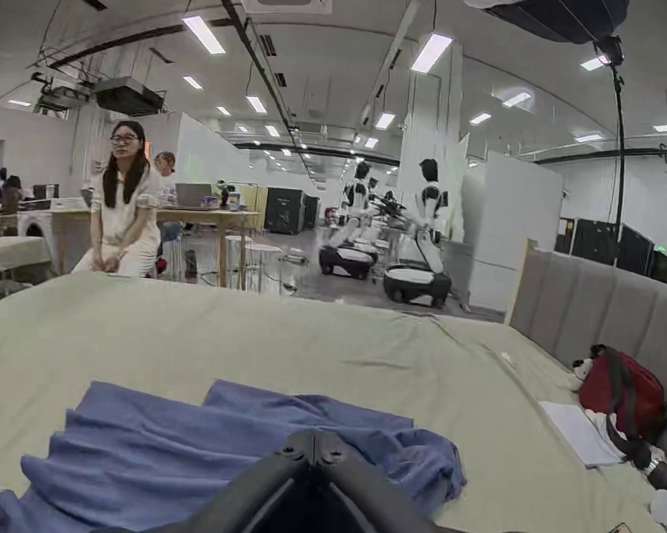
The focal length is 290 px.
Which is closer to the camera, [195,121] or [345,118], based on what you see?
[195,121]

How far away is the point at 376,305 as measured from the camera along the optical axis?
2.82 meters

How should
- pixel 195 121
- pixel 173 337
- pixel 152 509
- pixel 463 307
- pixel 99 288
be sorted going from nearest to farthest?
pixel 152 509
pixel 173 337
pixel 99 288
pixel 463 307
pixel 195 121

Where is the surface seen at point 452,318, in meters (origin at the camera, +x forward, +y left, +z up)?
(1.084, -0.470, -0.195)

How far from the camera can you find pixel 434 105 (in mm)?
5409

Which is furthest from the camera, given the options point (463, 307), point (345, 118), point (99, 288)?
point (345, 118)

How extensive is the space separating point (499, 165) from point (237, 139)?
24.331 ft

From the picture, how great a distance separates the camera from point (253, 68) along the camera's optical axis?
5923 millimetres

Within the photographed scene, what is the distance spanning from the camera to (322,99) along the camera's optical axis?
7.61m

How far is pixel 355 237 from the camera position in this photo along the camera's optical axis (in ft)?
14.11

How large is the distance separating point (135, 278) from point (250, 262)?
176.9cm

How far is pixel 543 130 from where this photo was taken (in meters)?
6.25

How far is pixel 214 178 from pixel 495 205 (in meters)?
6.80

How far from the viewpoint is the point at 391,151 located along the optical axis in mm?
7826

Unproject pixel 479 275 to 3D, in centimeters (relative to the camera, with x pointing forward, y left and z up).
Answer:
(298.9, -160.8, -6.3)

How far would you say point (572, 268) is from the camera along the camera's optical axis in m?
0.78

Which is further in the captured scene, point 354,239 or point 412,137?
point 412,137

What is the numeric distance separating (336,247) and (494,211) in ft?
6.59

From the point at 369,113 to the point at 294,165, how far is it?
2.58 meters

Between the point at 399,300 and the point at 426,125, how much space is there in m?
4.33

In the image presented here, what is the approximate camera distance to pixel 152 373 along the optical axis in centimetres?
46.9

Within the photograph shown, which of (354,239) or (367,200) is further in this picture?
(354,239)

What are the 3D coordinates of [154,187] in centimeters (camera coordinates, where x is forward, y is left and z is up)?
(137.4, 95.6, 45.5)
